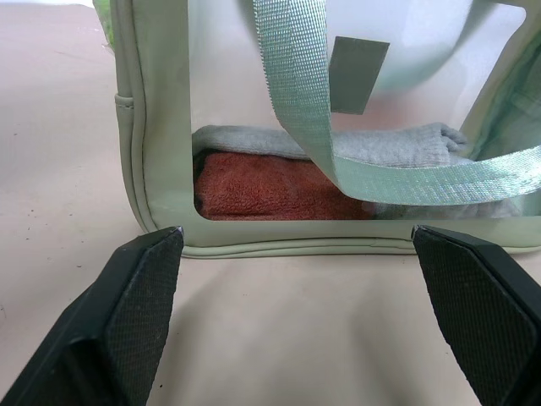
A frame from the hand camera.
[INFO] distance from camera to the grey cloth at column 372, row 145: 6.8 in
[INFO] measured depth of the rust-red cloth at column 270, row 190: 6.4 in
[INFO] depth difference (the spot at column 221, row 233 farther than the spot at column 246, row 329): 1.1 in
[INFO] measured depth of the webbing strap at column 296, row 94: 4.3 in
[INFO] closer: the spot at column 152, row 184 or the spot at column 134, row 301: The spot at column 134, row 301
